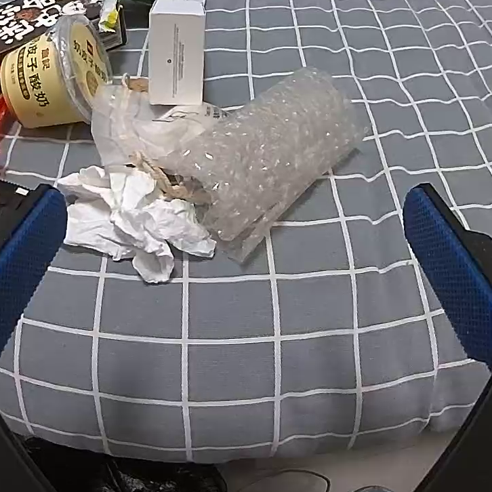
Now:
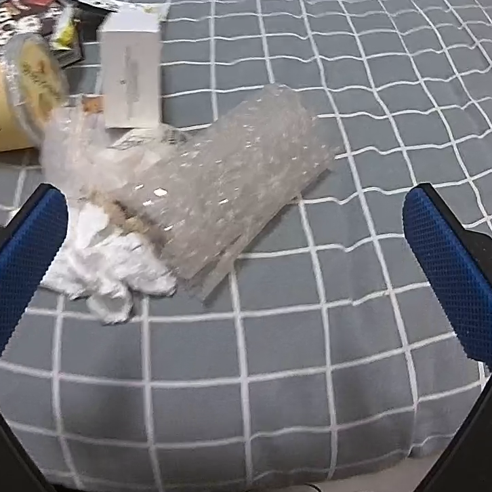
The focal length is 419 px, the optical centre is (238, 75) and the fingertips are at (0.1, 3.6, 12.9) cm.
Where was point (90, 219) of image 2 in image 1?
[138, 184]
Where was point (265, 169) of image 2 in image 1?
[302, 141]
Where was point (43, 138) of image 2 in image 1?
[90, 111]
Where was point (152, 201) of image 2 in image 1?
[199, 164]
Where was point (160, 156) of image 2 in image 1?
[205, 127]
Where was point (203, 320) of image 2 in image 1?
[240, 282]
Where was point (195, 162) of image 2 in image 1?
[238, 131]
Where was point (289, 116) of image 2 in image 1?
[322, 97]
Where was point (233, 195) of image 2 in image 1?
[273, 163]
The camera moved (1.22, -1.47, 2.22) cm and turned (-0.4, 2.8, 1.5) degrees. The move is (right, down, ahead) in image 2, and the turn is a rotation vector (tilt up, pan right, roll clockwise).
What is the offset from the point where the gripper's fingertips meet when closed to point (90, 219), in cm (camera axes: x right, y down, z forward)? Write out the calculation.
Match in image 1: (138, 184)
Lens distortion: too large to triangulate
Estimated depth ≈ 20.6 cm
Right of the camera ≈ -8.0 cm
Down from the camera ≈ 7.8 cm
Offset = (right, down, depth) - fingertips = (-8.0, 7.8, 20.6) - (0.1, 3.6, 12.9) = (-8.1, 4.2, 7.7) cm
If I closed now, would that point be between the fingertips? no
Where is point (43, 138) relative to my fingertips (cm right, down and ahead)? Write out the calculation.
Match in image 1: (90, 111)
Lens distortion: too large to triangulate
Estimated depth ≈ 25.6 cm
Right of the camera ≈ -13.1 cm
Down from the camera ≈ 4.3 cm
Offset = (right, down, depth) - fingertips = (-13.1, 4.3, 25.6) - (0.1, 3.6, 12.9) = (-13.2, 0.7, 12.7) cm
If I closed now, would that point be between the fingertips? no
